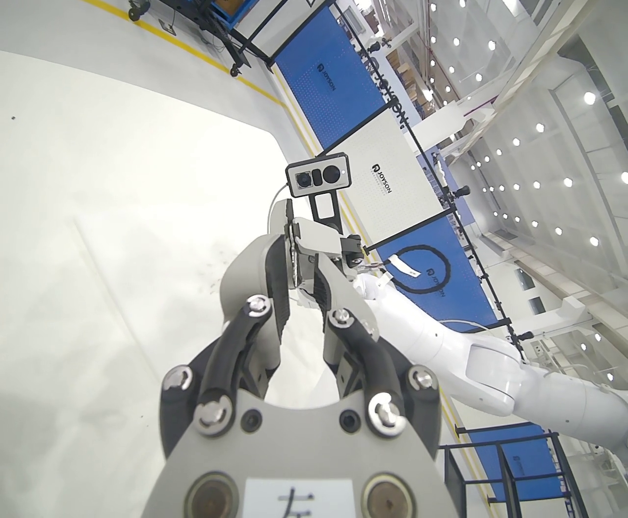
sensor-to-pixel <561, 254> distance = 5.2 m.
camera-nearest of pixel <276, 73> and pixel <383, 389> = Pixel <383, 389>.
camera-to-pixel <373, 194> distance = 2.9 m.
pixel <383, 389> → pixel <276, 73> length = 4.0 m.
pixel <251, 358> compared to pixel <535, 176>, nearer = Pixel <251, 358>.
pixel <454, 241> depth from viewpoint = 2.6 m.
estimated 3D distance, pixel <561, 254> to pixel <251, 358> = 7.9 m.
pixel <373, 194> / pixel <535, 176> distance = 4.8 m.
